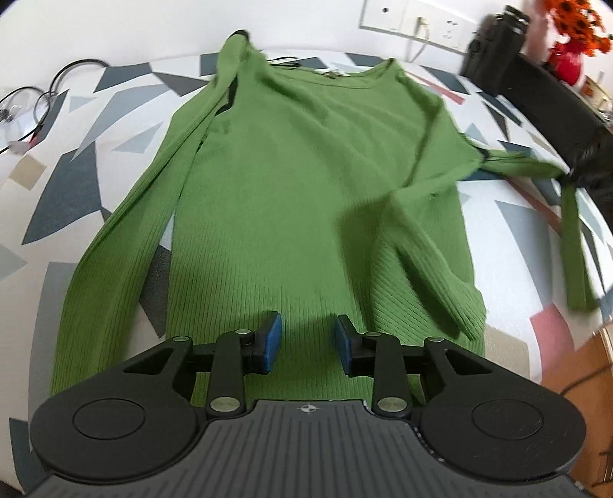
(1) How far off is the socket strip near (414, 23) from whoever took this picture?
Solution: It's about 39.8 centimetres away.
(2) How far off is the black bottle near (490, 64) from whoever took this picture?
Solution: It's about 43.2 centimetres away.
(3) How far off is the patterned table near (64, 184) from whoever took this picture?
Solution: It's about 21.3 centimetres away.
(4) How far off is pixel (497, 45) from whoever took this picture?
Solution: It's about 38.7 centimetres away.
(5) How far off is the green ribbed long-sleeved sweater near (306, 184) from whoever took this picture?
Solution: It's about 22.8 centimetres away.
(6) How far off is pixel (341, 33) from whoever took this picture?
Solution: It's about 41.3 centimetres away.
